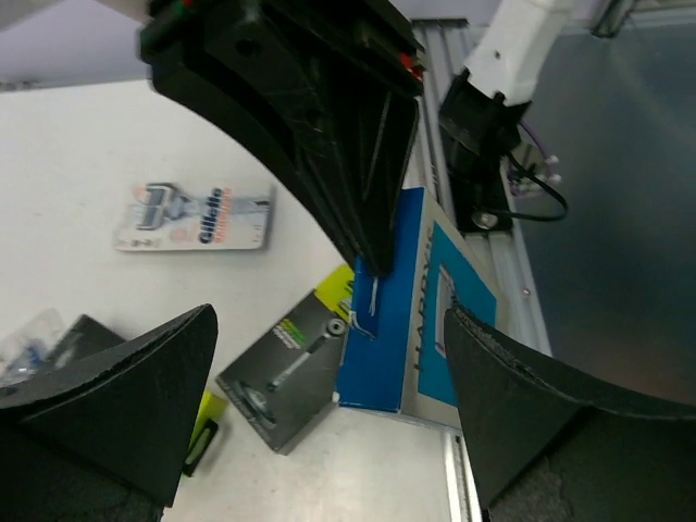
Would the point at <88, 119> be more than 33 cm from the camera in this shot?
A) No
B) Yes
B)
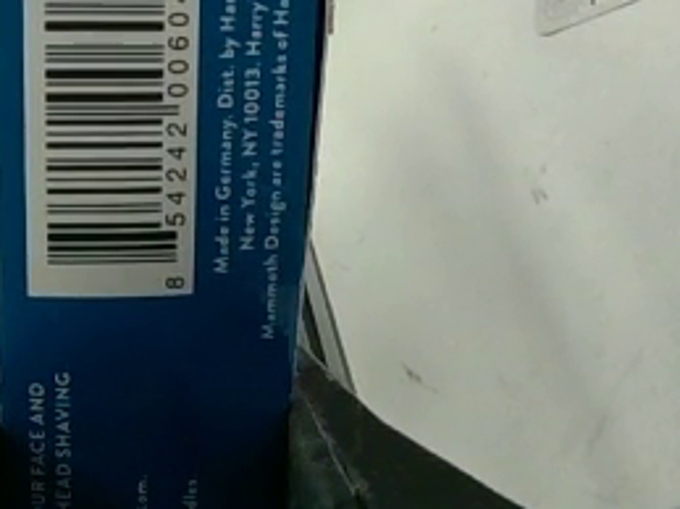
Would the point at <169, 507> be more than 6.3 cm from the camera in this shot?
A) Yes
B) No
A)
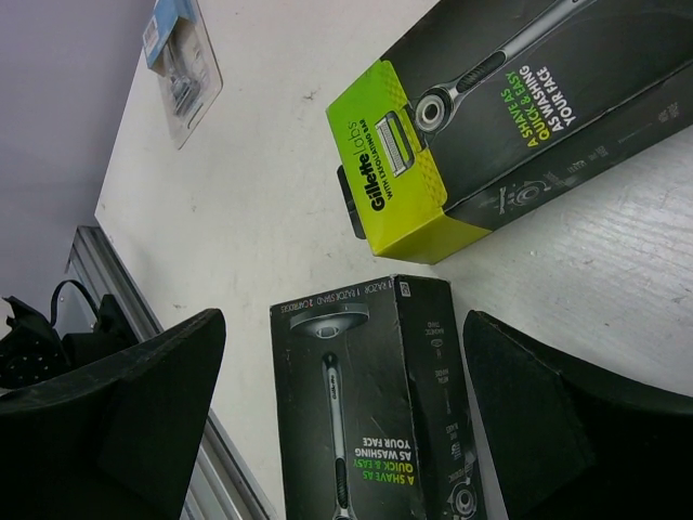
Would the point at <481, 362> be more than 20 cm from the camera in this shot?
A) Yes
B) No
B)
